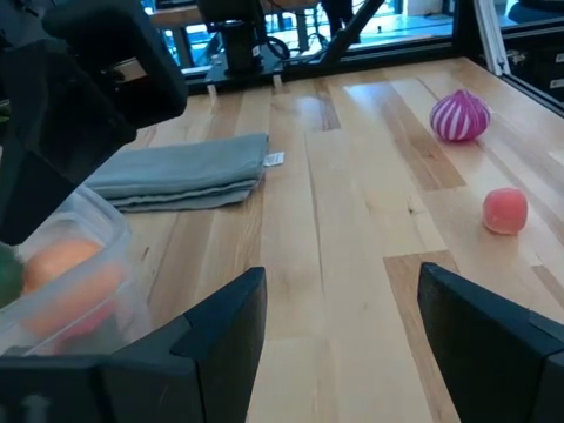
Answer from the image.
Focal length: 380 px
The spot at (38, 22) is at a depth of 20.8 centimetres.
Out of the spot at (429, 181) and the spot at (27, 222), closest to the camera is the spot at (27, 222).
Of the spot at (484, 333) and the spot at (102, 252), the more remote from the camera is the spot at (102, 252).
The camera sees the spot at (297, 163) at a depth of 39.8 centimetres.
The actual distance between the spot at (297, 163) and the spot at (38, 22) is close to 24.4 centimetres.
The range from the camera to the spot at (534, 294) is 22.0 centimetres.
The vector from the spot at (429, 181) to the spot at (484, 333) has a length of 28.6 centimetres.
